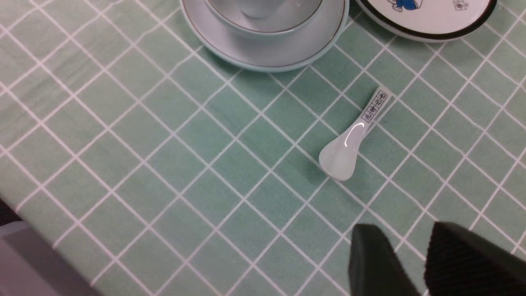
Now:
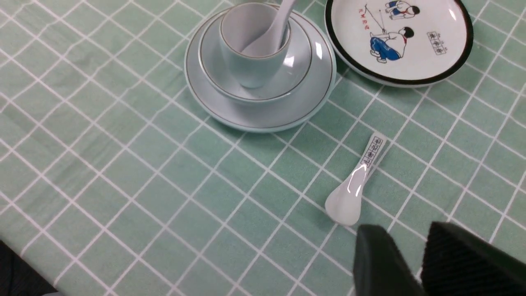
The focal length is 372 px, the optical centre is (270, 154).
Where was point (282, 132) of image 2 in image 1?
[281, 74]
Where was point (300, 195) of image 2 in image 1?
[292, 145]
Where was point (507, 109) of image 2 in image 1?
[520, 78]
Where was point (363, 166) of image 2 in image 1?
[363, 121]
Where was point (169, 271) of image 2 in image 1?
[144, 209]
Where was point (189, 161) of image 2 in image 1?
[175, 93]
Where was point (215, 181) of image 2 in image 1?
[202, 119]
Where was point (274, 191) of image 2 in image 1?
[266, 137]
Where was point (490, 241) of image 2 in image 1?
[483, 211]
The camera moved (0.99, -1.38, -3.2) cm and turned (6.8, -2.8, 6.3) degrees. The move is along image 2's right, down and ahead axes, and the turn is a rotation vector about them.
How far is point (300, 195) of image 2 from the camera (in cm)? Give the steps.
Same point in image 1: (292, 145)
Lens distortion: small
Without the rotation = (292, 145) rotated by (-6.8, 2.8, -6.3) degrees = (312, 186)
Parallax in x = 312 - 300 = 12 px
Pixels from centre = 312 - 270 = 42 px
Depth = (focal length * move right - pixels from centre * move ahead) / parallax = (372 * 0.99 - 42 * (-3.2)) / 12 = (368.28 - (-134.4)) / 12 = 502.68 / 12 = 41.9 cm
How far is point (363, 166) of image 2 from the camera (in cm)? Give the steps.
Same point in image 1: (363, 121)
Lens distortion: small
Without the rotation = (363, 121) rotated by (-6.8, 2.8, -6.3) degrees = (380, 154)
Parallax in x = 380 - 363 = 17 px
Pixels from centre = 380 - 270 = 110 px
Depth = (focal length * move right - pixels from centre * move ahead) / parallax = (372 * 0.99 - 110 * (-3.2)) / 17 = (368.28 - (-352)) / 17 = 720.28 / 17 = 42.4 cm
